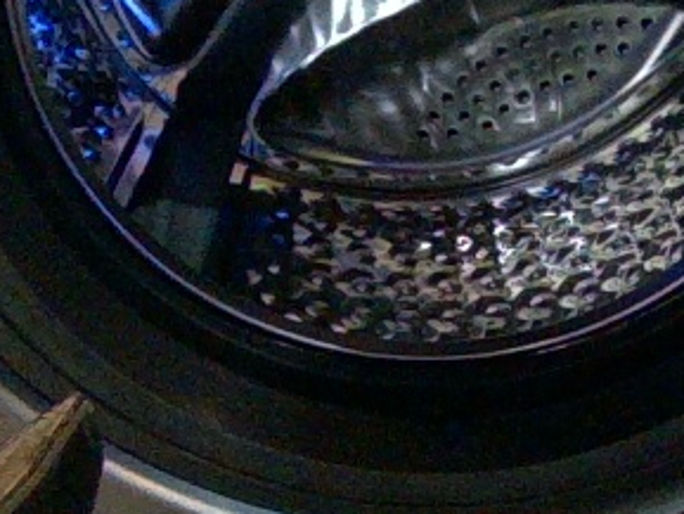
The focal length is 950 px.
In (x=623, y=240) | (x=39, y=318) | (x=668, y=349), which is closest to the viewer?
(x=39, y=318)

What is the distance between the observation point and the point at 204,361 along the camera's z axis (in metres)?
0.384

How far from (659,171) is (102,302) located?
0.476 m

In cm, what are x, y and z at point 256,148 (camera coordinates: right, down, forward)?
(-6.6, -8.5, 74.4)

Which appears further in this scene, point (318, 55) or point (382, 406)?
point (318, 55)

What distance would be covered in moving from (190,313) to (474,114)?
0.418 meters

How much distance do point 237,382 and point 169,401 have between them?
39 mm

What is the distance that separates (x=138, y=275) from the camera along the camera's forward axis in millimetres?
391

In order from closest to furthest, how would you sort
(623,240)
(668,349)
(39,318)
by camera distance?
1. (39,318)
2. (668,349)
3. (623,240)

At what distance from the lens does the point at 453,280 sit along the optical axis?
26.69 inches

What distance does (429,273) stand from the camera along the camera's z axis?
0.688 metres

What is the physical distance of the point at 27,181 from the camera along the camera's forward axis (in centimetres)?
33.3

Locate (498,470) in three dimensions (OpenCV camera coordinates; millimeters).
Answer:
(62, 84, 369)

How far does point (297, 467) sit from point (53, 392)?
96 mm

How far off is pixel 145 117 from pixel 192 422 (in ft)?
1.363

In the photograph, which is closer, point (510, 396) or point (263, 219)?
point (510, 396)

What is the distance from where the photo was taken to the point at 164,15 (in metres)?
0.713

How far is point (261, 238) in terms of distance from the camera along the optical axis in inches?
27.58

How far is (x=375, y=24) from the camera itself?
2.344ft

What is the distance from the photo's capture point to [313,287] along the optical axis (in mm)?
683

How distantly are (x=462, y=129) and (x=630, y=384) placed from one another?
0.407 m

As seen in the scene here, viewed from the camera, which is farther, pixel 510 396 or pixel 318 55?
pixel 318 55

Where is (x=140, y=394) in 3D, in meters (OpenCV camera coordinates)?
(-0.073, 0.050, 0.349)
